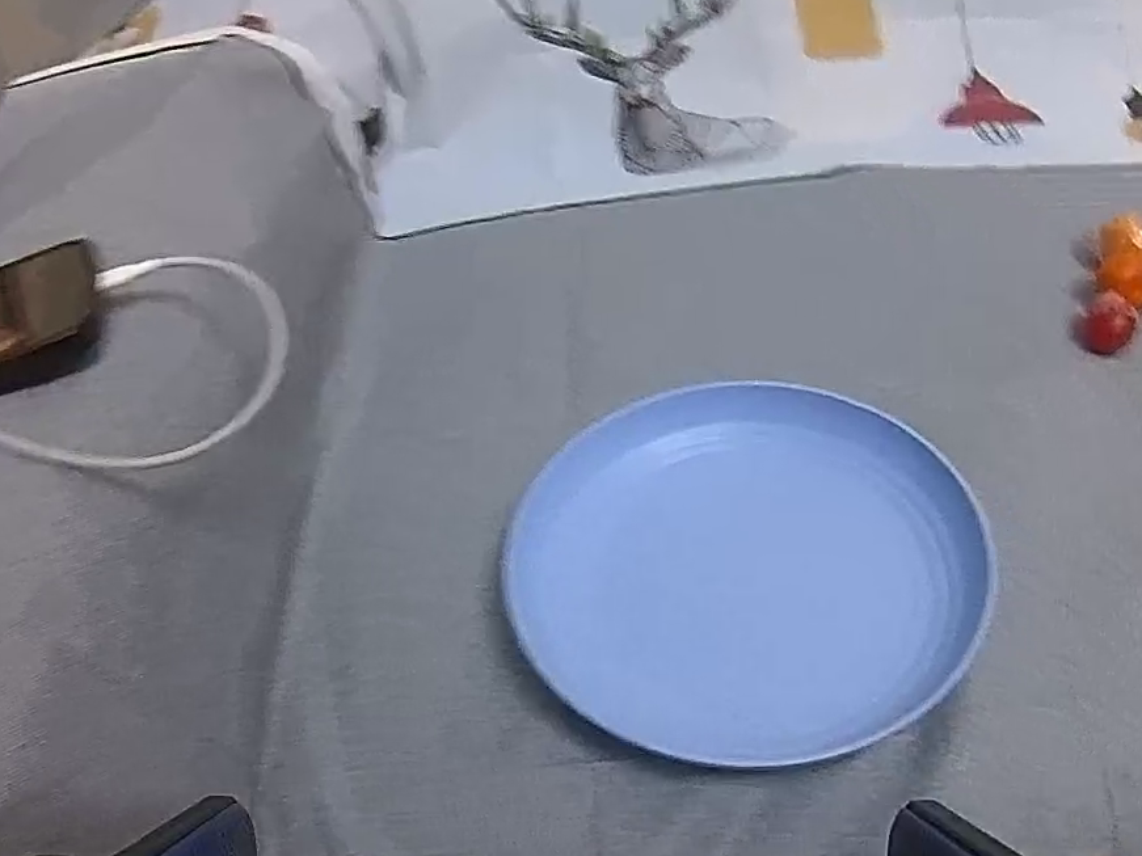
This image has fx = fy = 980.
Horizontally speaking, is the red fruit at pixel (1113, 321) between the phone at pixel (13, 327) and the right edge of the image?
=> yes
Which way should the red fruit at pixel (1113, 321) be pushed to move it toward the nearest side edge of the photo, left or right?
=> right
